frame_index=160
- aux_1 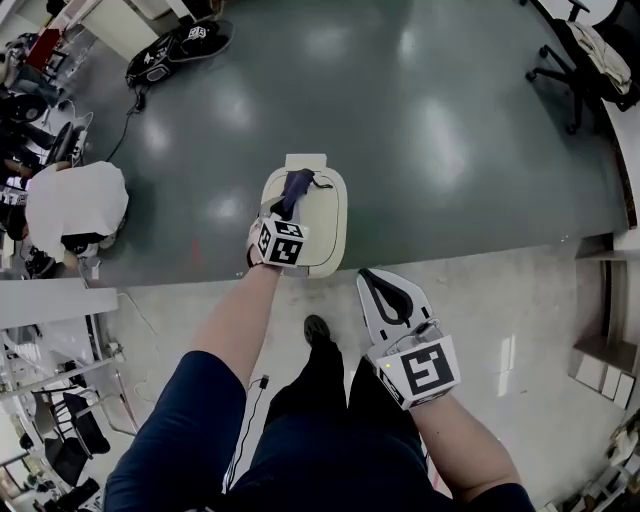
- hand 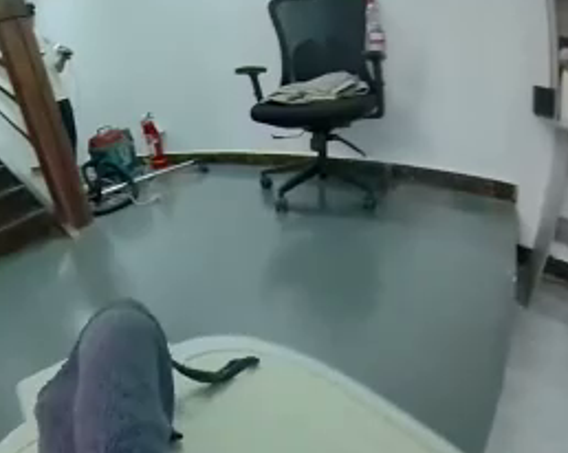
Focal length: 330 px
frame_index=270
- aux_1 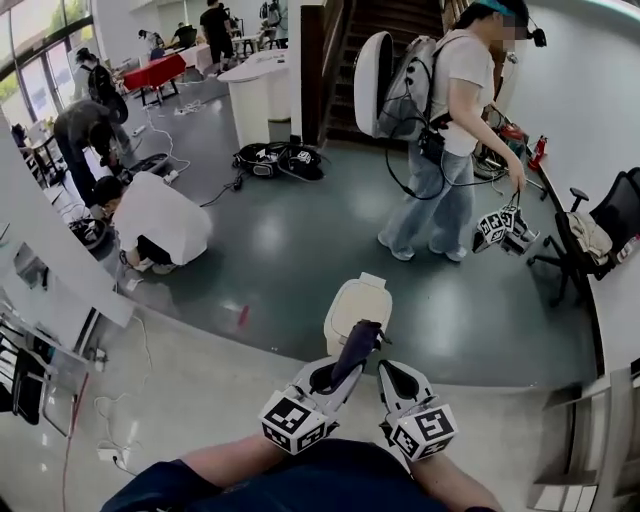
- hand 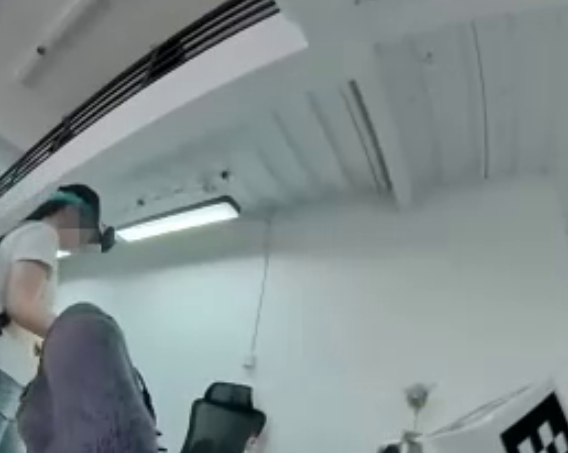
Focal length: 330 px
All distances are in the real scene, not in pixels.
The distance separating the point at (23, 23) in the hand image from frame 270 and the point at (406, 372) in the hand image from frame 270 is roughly 6.89 m.
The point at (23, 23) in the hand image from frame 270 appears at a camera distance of 4.30 m.
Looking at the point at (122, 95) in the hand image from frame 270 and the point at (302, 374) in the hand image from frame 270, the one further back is the point at (122, 95) in the hand image from frame 270.
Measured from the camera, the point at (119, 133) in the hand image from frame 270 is 1.99 m away.
